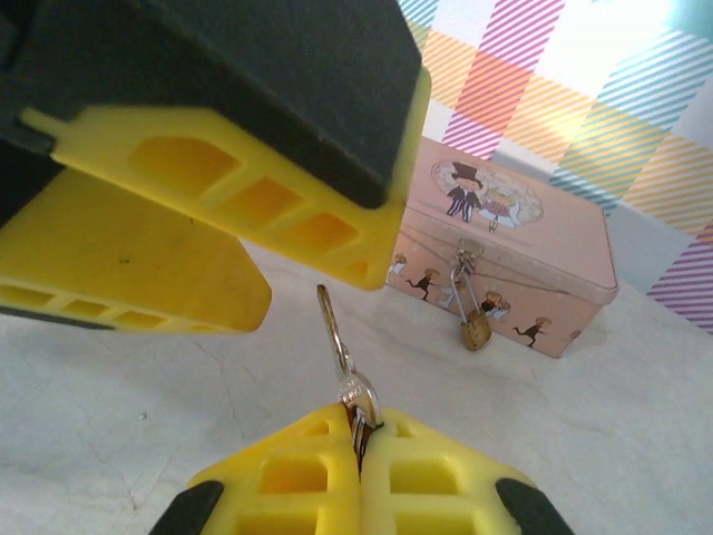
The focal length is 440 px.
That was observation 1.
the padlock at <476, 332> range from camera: 37.1 cm
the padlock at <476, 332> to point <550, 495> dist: 13.0 cm
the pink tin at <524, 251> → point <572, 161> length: 27.0 cm
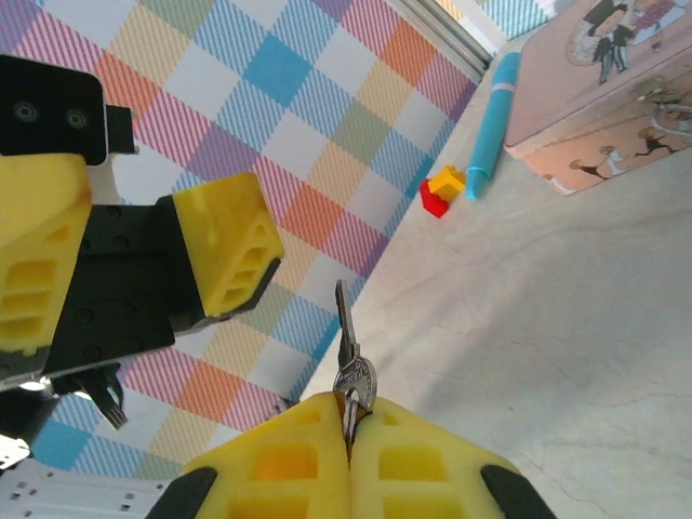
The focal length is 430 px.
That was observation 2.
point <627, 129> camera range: 34.1 cm
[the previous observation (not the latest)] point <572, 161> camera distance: 55.5 cm
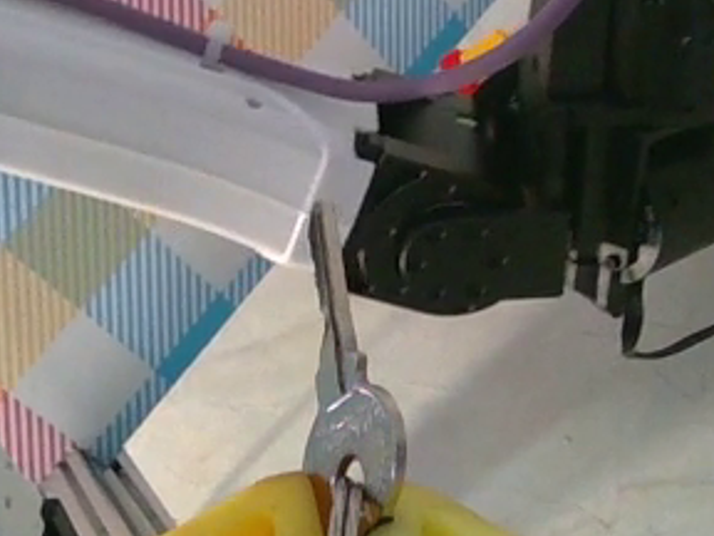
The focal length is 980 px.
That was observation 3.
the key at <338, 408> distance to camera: 9.4 cm
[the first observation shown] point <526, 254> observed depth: 35.7 cm
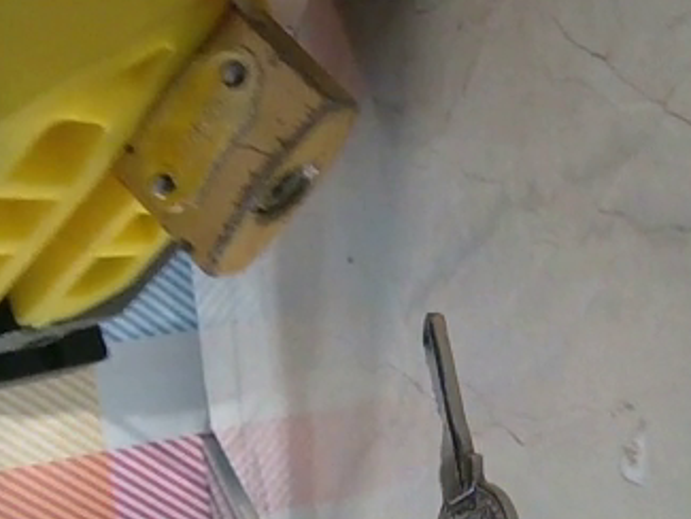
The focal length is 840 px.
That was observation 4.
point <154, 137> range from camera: 11.1 cm
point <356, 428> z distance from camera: 26.7 cm
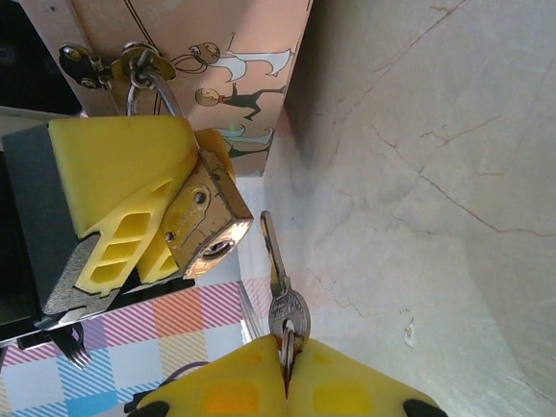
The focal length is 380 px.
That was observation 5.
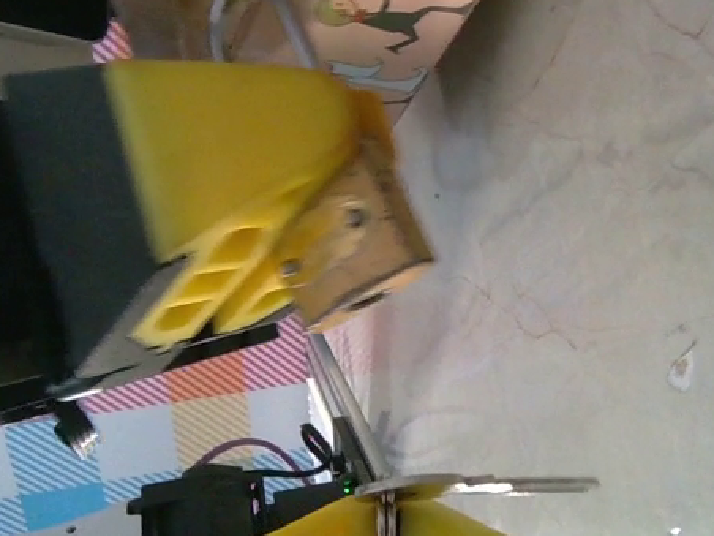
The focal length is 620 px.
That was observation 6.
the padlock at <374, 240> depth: 10.4 cm
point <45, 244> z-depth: 12.3 cm
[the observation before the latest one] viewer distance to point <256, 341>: 8.7 cm
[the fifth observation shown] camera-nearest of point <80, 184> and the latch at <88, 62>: point <80, 184>
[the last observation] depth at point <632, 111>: 12.4 cm
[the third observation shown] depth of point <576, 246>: 33.3 cm
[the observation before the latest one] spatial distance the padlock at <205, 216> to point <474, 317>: 7.2 cm
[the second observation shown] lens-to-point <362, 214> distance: 77.7 cm
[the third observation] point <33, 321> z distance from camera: 79.2 cm
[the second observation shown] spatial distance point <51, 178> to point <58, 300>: 3.7 cm
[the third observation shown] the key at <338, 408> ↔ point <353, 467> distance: 0.6 cm
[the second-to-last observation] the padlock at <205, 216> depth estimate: 10.2 cm
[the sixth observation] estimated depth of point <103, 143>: 10.7 cm
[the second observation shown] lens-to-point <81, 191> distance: 10.3 cm
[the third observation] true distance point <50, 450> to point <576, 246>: 61.3 cm
